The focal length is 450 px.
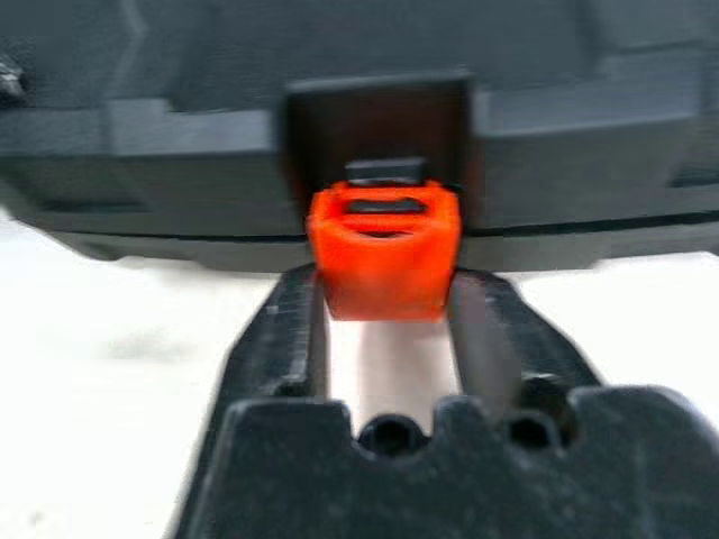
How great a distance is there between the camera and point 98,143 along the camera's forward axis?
0.09 metres

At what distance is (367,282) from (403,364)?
3.3 cm

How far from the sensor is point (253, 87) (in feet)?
0.28

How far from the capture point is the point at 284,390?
0.06 metres

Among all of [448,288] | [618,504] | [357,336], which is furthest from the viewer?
[357,336]

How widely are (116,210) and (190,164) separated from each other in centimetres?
3.4

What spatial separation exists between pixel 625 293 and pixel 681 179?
0.04 m

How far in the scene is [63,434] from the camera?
11.9 cm

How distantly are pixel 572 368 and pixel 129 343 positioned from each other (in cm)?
11.9

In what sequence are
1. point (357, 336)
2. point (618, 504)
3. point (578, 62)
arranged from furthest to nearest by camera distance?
point (357, 336) → point (578, 62) → point (618, 504)

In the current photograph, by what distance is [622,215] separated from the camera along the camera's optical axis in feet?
0.31

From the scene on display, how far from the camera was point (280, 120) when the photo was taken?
81mm

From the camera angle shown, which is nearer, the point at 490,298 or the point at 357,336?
the point at 490,298

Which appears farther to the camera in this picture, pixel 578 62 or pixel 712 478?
pixel 578 62

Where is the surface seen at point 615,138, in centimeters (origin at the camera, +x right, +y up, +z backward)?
(4.4, 2.2, -7.4)

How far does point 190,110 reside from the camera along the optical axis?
0.09 metres

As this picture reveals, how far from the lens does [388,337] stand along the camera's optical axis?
0.405ft

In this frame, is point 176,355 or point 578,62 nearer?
point 578,62

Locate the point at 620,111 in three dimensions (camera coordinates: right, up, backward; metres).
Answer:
(0.044, 0.026, -0.072)

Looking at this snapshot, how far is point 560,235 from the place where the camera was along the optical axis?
0.335 ft

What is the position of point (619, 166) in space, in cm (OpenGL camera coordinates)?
(4.8, 1.8, -8.0)

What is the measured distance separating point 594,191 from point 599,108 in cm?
1.9
